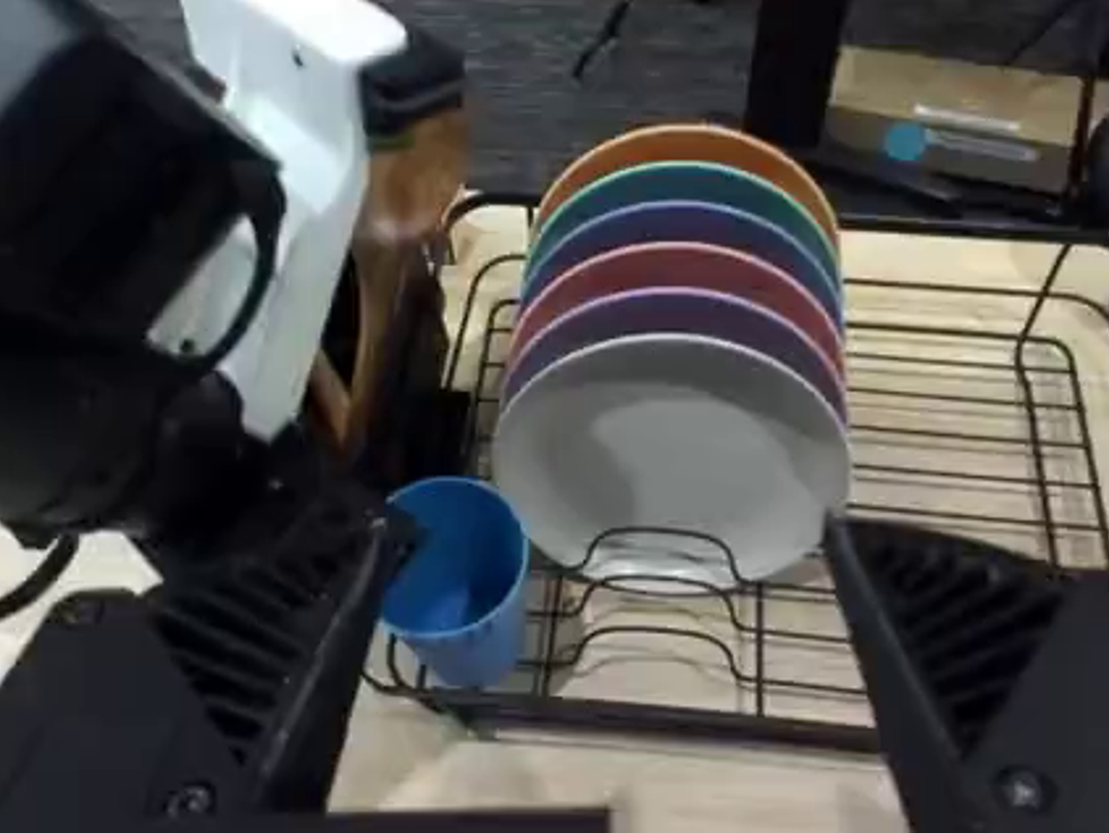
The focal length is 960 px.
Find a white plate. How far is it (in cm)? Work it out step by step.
Location: (679, 445)
Edge pixels: (492, 461), (850, 461)
Size in the image = 850 − 492 = 358 px
Actual size ≈ 17.2 cm
Distance = focal length × actual size ÷ size in the image = 960 × 17.2 ÷ 358 = 46.1 cm
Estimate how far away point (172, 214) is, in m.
0.236
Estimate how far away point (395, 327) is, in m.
0.475
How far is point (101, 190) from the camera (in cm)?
22.0
